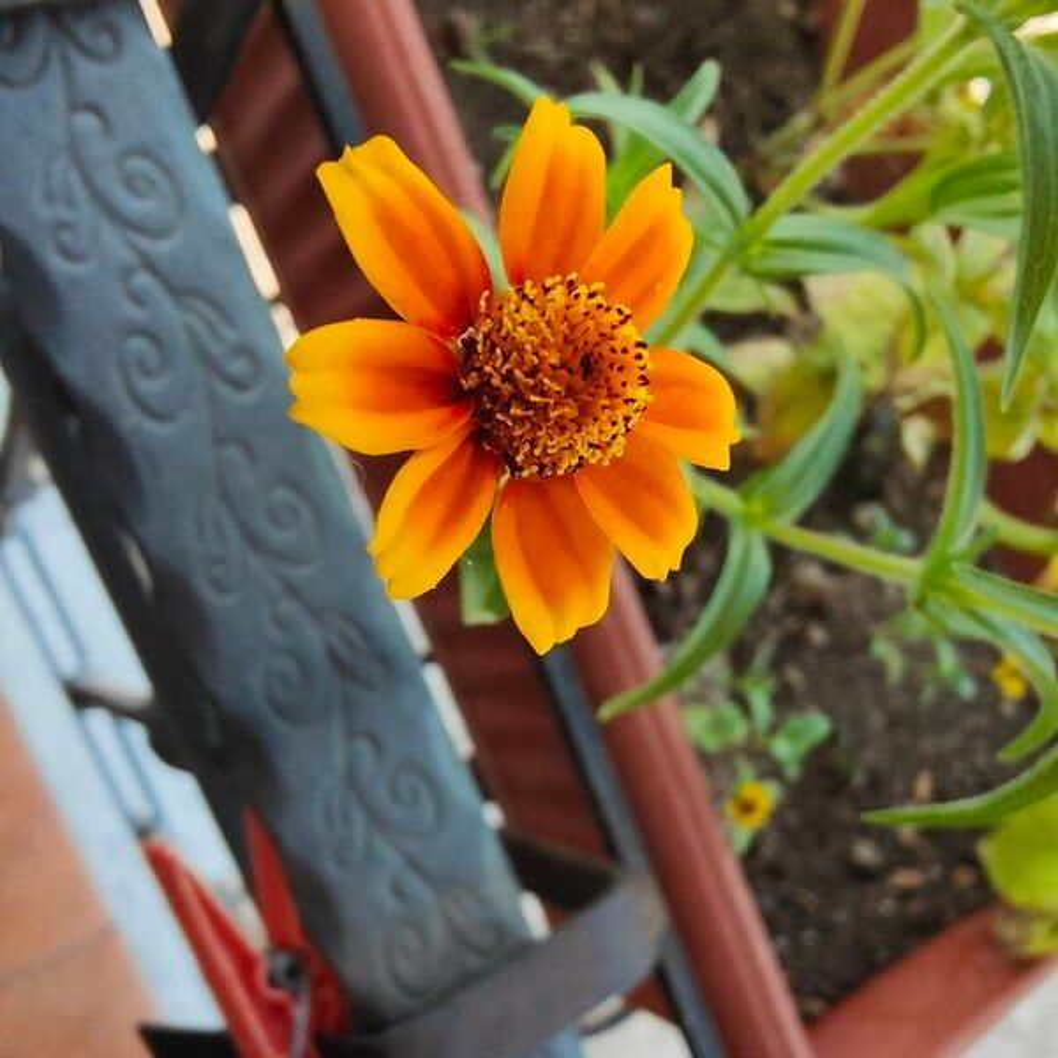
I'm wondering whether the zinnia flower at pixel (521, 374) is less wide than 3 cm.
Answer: No.
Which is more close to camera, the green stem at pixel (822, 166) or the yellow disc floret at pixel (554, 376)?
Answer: The yellow disc floret.
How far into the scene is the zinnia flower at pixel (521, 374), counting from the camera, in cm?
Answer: About 16.0 cm.
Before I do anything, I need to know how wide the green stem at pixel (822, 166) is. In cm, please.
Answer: About 0.3 cm.
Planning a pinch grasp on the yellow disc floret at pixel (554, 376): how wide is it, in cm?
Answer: About 1.7 cm.
